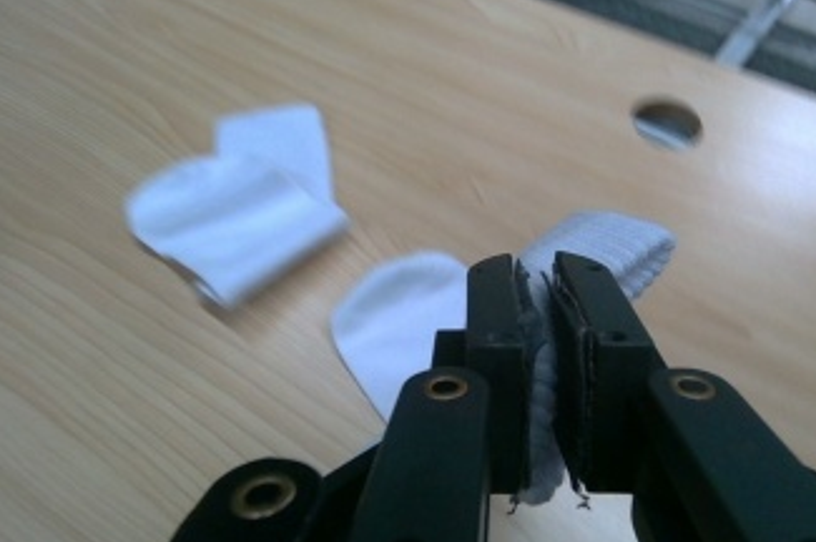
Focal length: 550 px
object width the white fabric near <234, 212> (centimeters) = 12
